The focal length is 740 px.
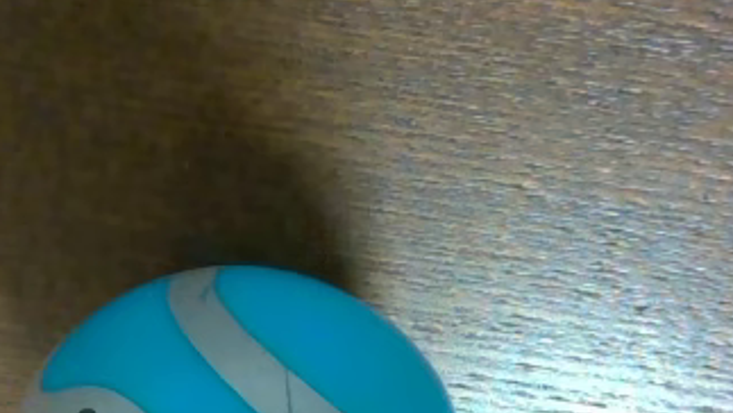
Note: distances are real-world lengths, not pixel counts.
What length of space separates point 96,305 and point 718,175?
3.67 inches

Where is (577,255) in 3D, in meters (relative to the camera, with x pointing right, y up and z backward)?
(0.030, -0.007, -0.117)

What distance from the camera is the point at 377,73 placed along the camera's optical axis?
0.10m

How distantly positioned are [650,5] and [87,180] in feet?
0.26

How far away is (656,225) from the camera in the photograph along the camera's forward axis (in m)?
0.12

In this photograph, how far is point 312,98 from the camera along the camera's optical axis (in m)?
0.11

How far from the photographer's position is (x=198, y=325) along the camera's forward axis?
73 mm

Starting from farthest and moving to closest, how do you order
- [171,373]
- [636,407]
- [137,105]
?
1. [636,407]
2. [137,105]
3. [171,373]

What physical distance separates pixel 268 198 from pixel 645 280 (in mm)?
57

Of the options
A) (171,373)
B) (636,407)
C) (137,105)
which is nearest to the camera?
(171,373)

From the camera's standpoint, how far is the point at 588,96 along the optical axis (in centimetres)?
10.9

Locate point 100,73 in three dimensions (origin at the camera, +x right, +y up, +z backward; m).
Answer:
(-0.038, 0.019, -0.101)

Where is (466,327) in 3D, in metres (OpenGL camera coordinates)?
(0.015, -0.019, -0.119)

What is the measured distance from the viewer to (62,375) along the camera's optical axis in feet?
0.23

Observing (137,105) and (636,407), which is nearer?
(137,105)

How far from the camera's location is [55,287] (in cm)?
11.0

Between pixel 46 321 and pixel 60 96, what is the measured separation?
0.04 metres

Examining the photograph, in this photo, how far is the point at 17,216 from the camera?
10.6 cm

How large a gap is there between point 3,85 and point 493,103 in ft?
0.23

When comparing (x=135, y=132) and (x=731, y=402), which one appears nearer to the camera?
(x=135, y=132)

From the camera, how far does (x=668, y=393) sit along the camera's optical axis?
12.6 cm

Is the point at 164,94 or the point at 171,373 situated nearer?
the point at 171,373

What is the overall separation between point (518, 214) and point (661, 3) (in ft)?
0.11
